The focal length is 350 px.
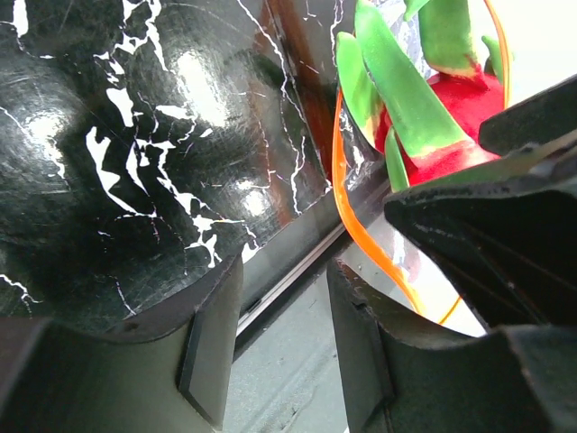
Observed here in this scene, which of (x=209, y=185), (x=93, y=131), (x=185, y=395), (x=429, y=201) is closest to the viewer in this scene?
(x=185, y=395)

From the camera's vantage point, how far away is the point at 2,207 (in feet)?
0.36

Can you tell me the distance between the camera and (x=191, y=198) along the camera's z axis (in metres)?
0.15

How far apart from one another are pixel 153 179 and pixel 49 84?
0.05 metres

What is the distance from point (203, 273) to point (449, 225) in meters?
0.11

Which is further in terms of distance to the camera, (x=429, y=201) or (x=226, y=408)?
(x=226, y=408)

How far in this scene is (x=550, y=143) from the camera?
71 mm

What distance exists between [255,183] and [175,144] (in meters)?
0.04

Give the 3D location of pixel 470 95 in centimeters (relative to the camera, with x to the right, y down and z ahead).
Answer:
(9.4, -6.5, 18.1)

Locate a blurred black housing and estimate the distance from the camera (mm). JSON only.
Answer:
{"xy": [487, 244], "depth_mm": 91}

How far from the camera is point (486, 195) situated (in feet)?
0.26

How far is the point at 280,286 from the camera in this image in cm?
20.2

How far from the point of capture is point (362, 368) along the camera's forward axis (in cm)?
8.4

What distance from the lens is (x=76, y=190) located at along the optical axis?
4.86 inches

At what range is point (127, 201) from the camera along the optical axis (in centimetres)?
13.6

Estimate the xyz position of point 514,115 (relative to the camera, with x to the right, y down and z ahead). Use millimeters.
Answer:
(86, -40, 133)

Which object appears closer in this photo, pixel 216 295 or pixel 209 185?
pixel 216 295

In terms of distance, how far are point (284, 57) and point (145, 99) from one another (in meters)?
0.08
